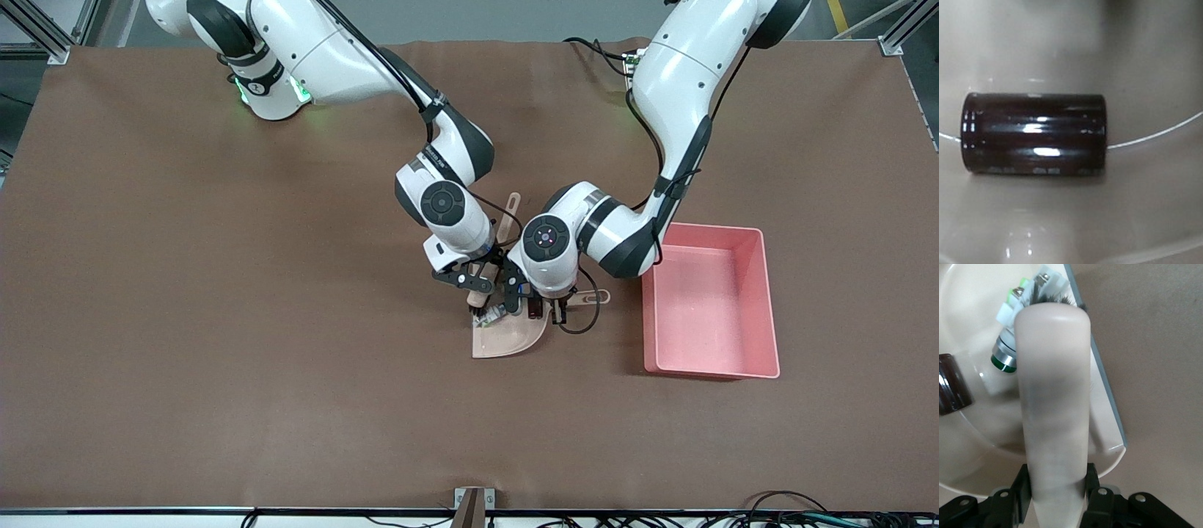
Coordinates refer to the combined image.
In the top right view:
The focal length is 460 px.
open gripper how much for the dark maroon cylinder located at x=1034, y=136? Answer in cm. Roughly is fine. It's about 3 centimetres across.
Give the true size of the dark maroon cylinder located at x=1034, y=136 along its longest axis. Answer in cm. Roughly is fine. Roughly 5 centimetres at its longest.
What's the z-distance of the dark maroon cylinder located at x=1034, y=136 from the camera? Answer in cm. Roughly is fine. Its depth is about 17 centimetres.
